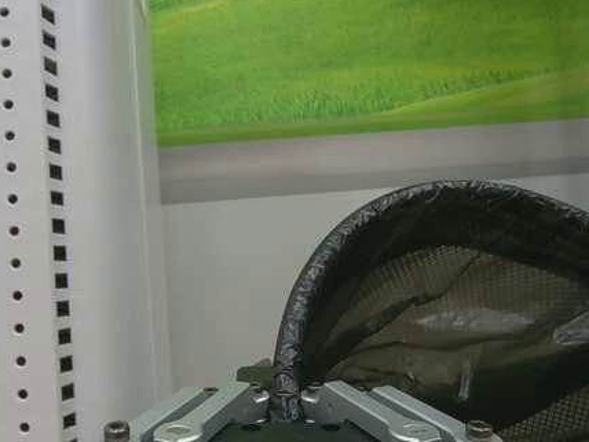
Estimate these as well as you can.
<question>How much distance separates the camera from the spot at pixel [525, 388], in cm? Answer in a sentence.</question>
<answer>From the viewpoint of this photo, the spot at pixel [525, 388] is 26.4 cm away.</answer>
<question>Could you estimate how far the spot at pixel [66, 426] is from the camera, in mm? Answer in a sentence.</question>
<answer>The range from the camera to the spot at pixel [66, 426] is 257 mm.</answer>
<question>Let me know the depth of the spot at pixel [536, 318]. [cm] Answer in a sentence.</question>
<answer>The distance from the camera to the spot at pixel [536, 318] is 27.3 cm.</answer>
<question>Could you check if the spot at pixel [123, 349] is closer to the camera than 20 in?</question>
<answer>Yes</answer>
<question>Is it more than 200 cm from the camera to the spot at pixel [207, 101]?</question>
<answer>No</answer>
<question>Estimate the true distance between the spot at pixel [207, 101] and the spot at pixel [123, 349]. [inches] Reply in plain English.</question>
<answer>Straight-line distance, the spot at pixel [207, 101] to the spot at pixel [123, 349]: 21.9 in.</answer>
